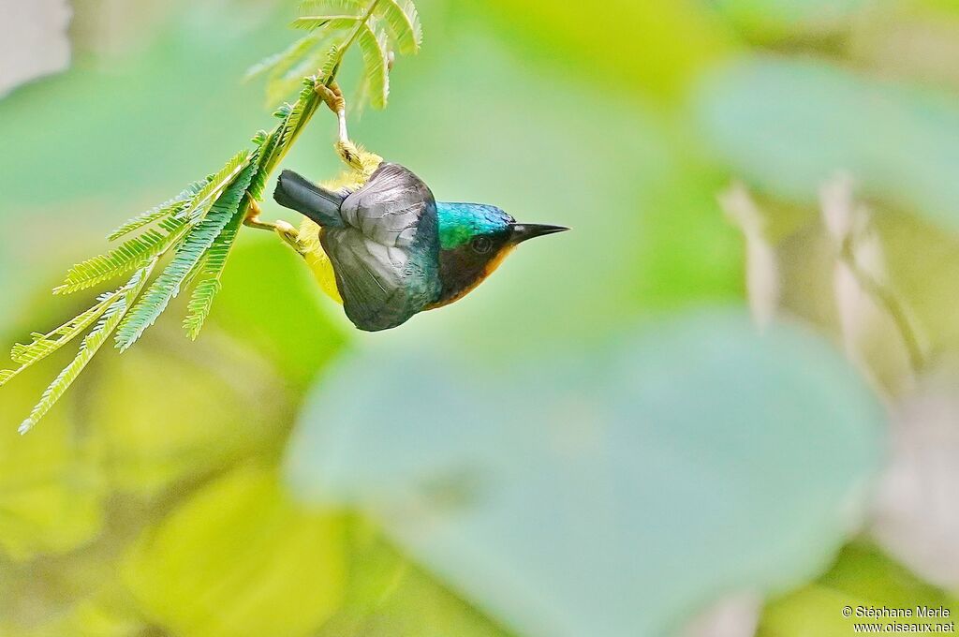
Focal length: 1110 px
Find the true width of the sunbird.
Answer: Around 0.055 metres, I'd say.
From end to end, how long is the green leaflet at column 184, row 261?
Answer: Roughly 0.064 metres.
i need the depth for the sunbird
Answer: About 0.386 metres.
